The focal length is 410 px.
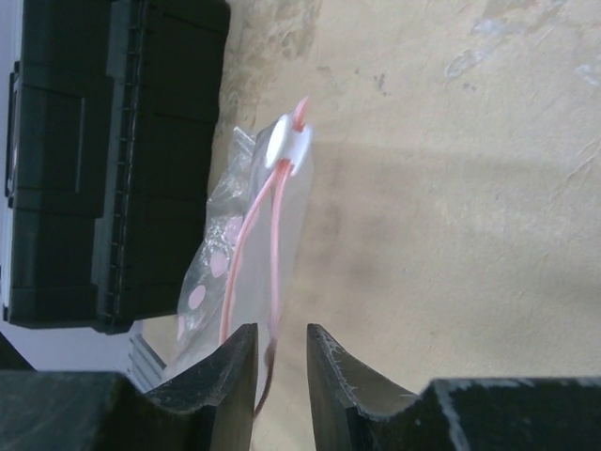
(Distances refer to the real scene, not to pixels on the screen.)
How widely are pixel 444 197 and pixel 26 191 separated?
1.249 ft

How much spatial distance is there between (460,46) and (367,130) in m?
0.08

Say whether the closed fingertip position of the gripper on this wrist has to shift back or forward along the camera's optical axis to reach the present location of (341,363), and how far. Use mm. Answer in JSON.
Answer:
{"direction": "back", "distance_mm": 47}

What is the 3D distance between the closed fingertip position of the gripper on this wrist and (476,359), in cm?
14.8

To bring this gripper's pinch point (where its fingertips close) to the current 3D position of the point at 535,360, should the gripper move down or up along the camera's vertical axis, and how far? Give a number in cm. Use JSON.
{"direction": "down", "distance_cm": 3.2}

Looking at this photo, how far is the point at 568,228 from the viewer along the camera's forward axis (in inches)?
8.03

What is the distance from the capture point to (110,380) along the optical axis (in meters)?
0.03

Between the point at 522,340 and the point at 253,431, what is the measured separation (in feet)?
0.98

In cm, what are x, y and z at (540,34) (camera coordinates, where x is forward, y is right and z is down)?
(21.8, 12.6, -10.0)

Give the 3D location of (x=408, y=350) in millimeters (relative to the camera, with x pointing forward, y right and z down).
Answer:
(274, 72, 84)

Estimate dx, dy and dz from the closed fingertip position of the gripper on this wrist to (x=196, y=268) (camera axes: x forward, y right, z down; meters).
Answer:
(0.345, -0.118, 0.014)

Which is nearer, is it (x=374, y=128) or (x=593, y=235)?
(x=593, y=235)

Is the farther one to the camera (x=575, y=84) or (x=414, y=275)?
(x=414, y=275)

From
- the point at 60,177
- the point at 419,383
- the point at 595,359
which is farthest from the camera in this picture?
the point at 60,177

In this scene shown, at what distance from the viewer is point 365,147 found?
1.016 feet

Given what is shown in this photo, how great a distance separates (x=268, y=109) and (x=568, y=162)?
280mm

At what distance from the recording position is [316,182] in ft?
1.16

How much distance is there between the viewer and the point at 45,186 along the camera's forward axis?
394 mm

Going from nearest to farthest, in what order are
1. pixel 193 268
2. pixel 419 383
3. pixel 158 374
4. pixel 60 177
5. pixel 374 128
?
1. pixel 419 383
2. pixel 374 128
3. pixel 60 177
4. pixel 193 268
5. pixel 158 374

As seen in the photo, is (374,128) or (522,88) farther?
(374,128)

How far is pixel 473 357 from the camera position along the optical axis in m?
0.24

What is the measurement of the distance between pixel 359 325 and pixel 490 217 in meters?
0.13

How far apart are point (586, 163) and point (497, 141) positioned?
47mm

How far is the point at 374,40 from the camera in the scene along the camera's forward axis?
1.006ft

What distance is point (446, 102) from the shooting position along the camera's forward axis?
0.26 m

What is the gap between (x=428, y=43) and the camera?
0.27m

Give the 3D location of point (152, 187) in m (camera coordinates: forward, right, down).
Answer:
(0.448, -0.165, -0.042)
